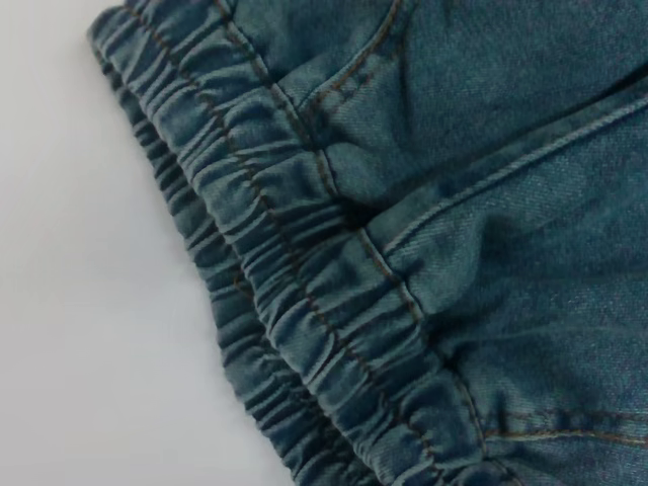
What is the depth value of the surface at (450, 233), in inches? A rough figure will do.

about 8 inches

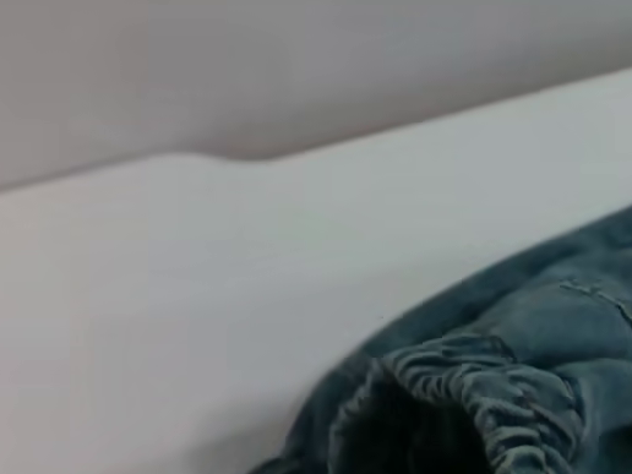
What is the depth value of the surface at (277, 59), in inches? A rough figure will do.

about 16 inches

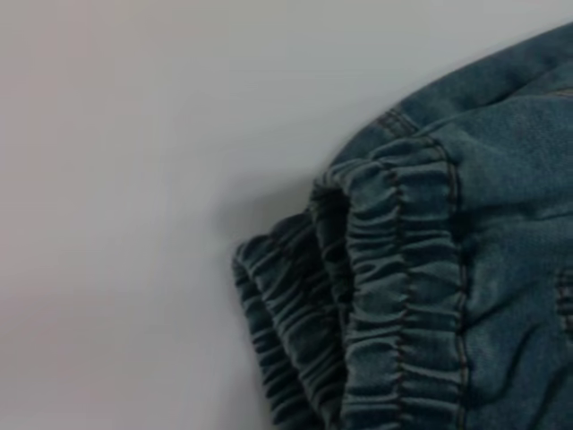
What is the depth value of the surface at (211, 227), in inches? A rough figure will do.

about 10 inches

